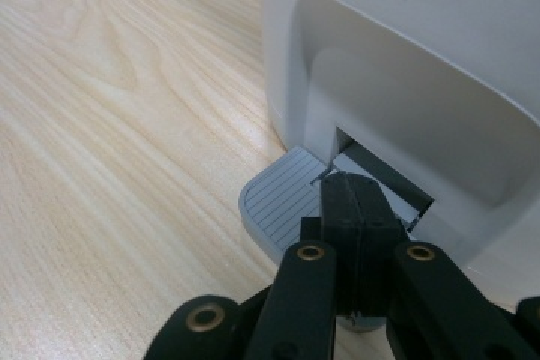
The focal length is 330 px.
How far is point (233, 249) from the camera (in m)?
0.114
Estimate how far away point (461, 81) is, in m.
0.062
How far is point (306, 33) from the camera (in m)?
0.088
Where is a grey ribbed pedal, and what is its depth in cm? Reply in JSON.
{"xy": [279, 195], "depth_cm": 11.5}
